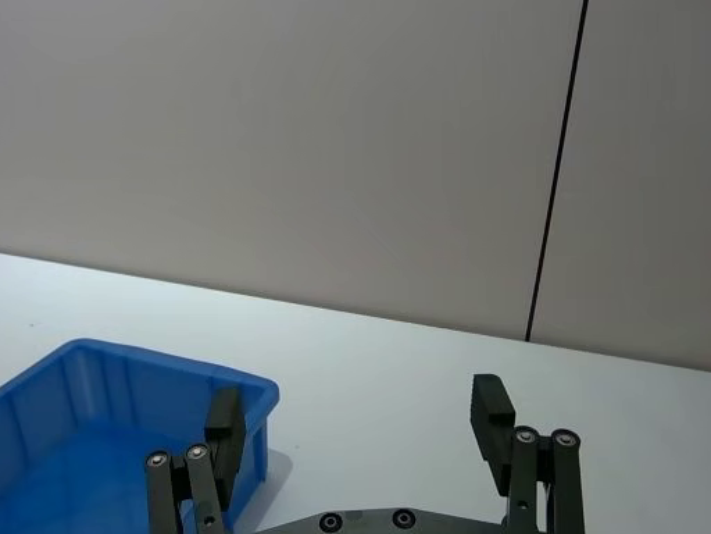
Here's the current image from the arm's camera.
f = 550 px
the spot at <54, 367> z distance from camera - 39.3 cm
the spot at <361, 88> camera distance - 51.8 cm
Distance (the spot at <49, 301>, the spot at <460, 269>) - 45.8 cm
